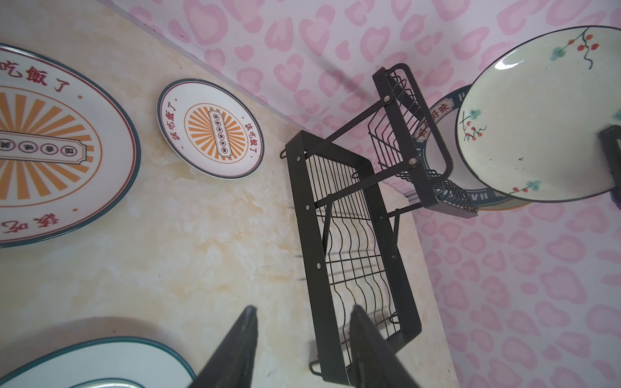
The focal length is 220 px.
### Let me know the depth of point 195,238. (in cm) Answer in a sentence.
Relative to the camera, point 195,238 sits at a depth of 29.6 centimeters.

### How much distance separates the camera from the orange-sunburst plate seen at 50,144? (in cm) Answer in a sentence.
The orange-sunburst plate seen at 50,144 is at a depth of 23.3 centimeters.

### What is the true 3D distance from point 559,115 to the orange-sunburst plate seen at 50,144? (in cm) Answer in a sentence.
distance from point 559,115 to the orange-sunburst plate seen at 50,144 is roughly 62.9 centimeters

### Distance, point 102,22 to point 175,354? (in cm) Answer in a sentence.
Measured in 3D, the distance from point 102,22 to point 175,354 is 44.2 centimeters.

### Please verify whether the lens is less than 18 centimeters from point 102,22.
No.

